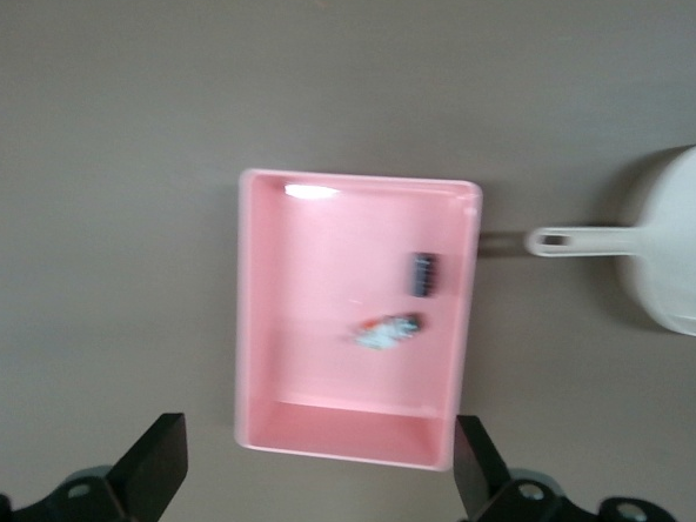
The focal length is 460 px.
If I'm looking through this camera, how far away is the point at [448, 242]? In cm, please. Roughly 56.8 centimetres.
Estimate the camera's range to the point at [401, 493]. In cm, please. Around 62.8 centimetres.
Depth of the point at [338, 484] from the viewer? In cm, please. About 63.5 centimetres.
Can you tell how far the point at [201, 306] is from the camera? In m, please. 0.613 metres, roughly.
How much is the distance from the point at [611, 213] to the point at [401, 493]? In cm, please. ~46.1 centimetres
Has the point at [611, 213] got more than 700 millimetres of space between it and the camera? no
